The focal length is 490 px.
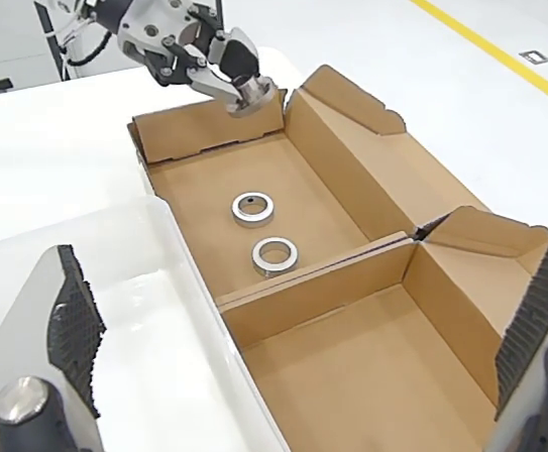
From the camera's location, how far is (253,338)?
47.7cm

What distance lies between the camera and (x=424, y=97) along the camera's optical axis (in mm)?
2021

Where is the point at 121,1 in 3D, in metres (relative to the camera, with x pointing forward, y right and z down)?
(0.435, -0.135, -0.194)

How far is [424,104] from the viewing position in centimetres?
199.0

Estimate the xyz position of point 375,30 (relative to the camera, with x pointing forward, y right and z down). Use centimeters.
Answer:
(245.7, 49.9, -100.6)

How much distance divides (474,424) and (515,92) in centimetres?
198.6

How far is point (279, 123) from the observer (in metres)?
0.72

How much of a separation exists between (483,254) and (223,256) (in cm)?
30.0

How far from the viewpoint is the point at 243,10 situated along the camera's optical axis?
2.63 meters

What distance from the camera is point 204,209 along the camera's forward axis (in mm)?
613

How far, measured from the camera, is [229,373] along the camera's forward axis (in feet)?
1.28

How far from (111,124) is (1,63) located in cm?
51.9

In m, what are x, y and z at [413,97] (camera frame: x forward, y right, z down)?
(2.024, 0.571, -0.546)

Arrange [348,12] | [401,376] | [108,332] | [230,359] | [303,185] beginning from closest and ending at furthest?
[230,359]
[401,376]
[108,332]
[303,185]
[348,12]

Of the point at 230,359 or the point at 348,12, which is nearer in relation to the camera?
the point at 230,359

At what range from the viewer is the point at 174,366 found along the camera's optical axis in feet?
1.55

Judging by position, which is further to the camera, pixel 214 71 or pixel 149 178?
pixel 149 178

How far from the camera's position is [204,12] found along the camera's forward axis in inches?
18.45

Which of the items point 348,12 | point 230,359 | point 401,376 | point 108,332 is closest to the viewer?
point 230,359

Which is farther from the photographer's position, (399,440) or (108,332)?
(108,332)

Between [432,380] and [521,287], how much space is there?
16.4cm

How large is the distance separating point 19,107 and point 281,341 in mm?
581

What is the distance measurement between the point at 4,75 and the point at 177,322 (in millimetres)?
882
